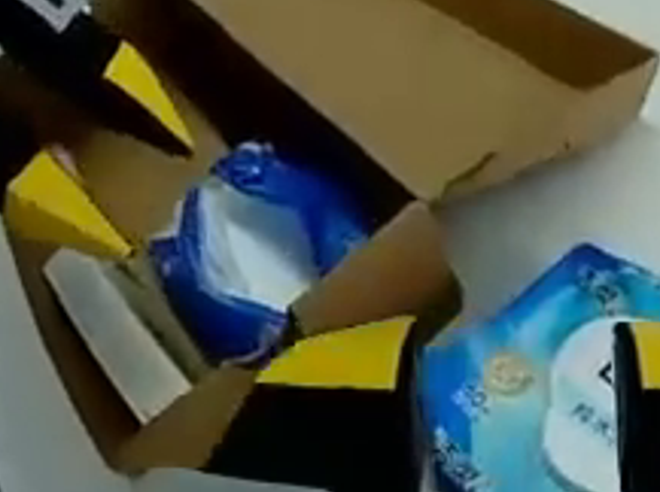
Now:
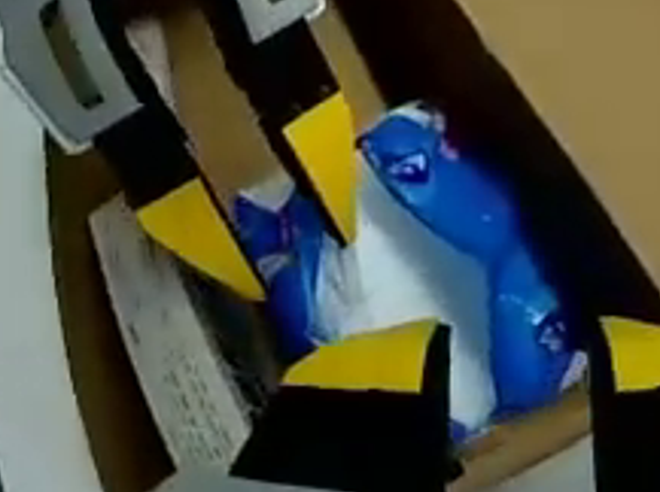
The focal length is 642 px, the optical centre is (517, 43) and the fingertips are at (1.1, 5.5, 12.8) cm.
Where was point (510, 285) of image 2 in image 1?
[332, 234]
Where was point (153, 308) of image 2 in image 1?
[94, 305]
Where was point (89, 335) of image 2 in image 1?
[64, 341]
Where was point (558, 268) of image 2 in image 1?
[361, 212]
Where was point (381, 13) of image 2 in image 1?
[218, 90]
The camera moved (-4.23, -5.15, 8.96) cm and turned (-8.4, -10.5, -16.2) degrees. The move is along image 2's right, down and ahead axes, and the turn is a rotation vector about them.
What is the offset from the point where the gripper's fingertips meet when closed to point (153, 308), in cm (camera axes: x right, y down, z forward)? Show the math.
Match in image 1: (94, 305)
Lens distortion: significant, but it mostly cancels in the depth
With the camera's turn undone = (94, 305) rotated by (8.4, 10.5, 16.2) degrees = (220, 87)
Disparity in y = 87 - 308 = -221 px
Pixels from centre = 87 - 43 = 44 px
Depth = (focal length * move down - pixels from centre * move ahead) / disparity = (642 * (-5.15) - 44 * 8.96) / (-221) = (-3306.3 - 394.24) / (-221) = -3700.54 / (-221) = 16.7 cm
Right of the camera: about -11.5 cm
Down from the camera: about 8.4 cm
Offset = (right, down, depth) - fingertips = (-11.5, 8.4, 16.7) - (1.1, 5.5, 12.8) = (-12.6, 2.9, 3.9) cm
Would the fingertips close on that exact spot? no
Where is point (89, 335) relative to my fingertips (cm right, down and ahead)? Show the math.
Match in image 1: (64, 341)
Lens distortion: too large to triangulate
Depth: about 14.5 cm
Right of the camera: about -12.7 cm
Down from the camera: about 8.7 cm
Offset = (right, down, depth) - fingertips = (-12.7, 8.7, 14.5) - (1.1, 5.5, 12.8) = (-13.8, 3.2, 1.7) cm
Would the fingertips close on that exact spot? no
